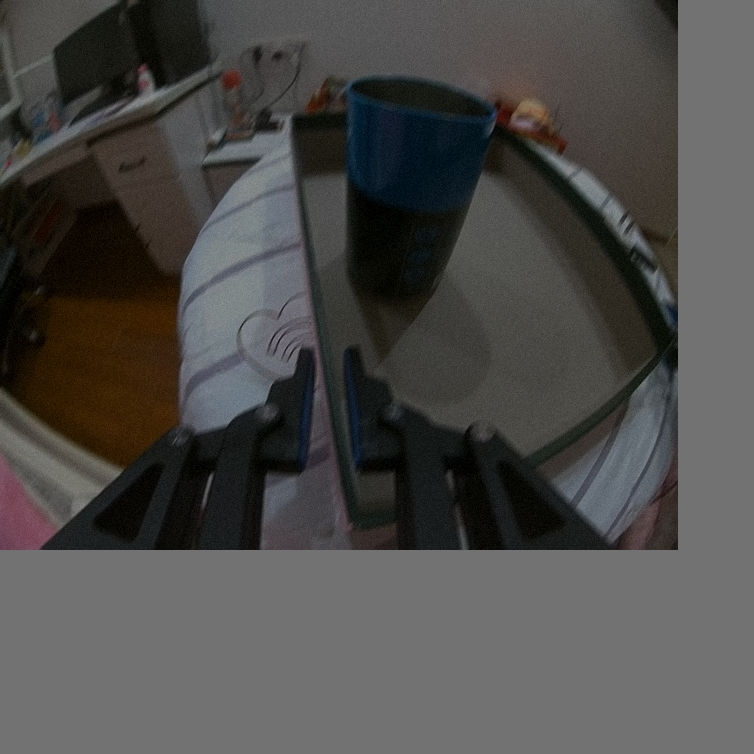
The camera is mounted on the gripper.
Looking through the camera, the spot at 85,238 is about 1276 mm away.
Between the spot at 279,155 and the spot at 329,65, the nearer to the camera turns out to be the spot at 279,155.
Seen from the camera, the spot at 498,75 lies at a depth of 849 mm.
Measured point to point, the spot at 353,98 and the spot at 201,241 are 171 mm apart.
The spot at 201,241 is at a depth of 214 mm.
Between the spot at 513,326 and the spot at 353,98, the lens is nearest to the spot at 353,98.
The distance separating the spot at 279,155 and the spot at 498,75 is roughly 1171 mm.
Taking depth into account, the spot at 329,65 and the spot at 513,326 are 1140 mm apart.
